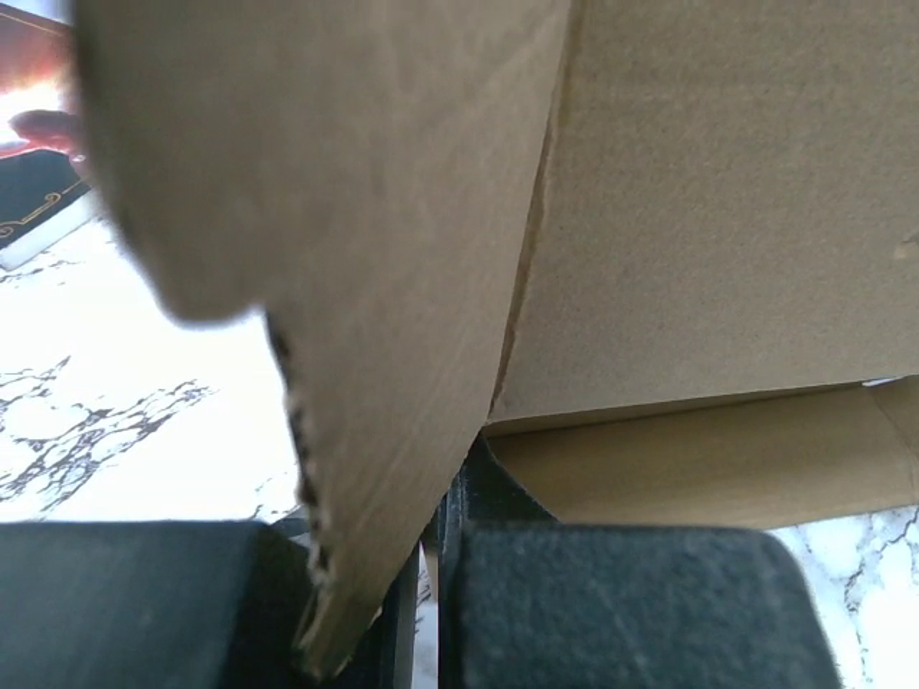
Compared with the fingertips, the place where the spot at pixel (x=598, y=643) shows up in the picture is lower.
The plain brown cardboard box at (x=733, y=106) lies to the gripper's right.
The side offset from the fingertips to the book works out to 6.8 inches left.
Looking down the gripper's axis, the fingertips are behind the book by 4.9 inches.
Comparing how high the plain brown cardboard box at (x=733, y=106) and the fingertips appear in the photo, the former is higher.
